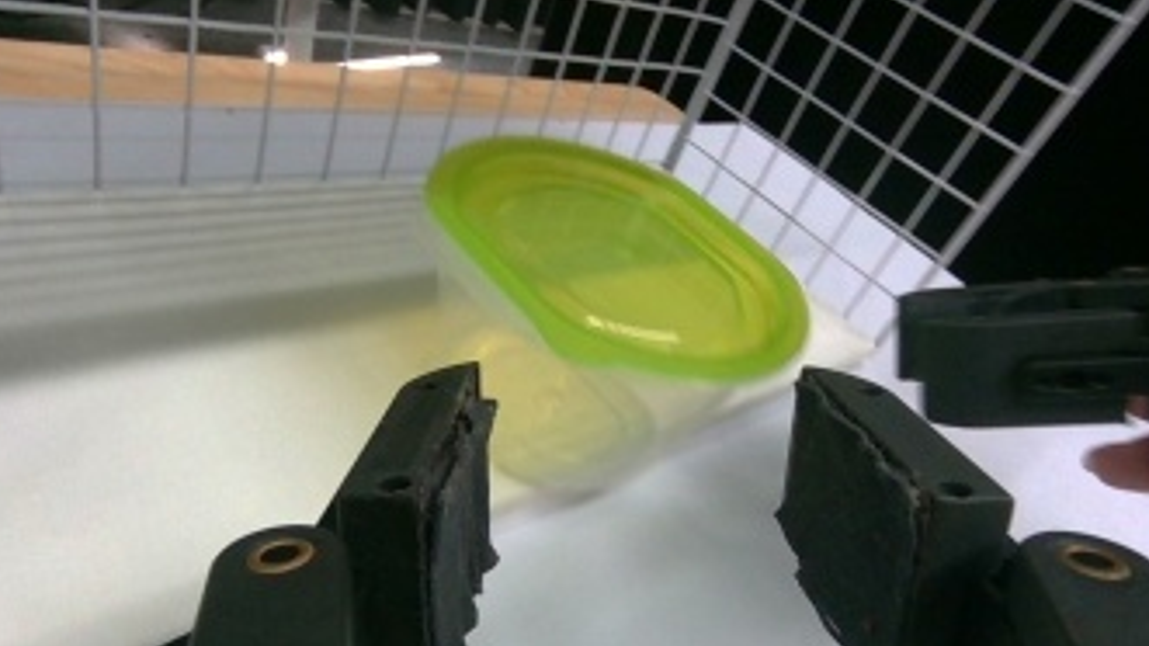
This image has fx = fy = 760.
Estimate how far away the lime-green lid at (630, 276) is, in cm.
19.9
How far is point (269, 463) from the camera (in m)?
0.185
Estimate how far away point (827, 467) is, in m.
0.092
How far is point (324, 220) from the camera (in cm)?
26.5
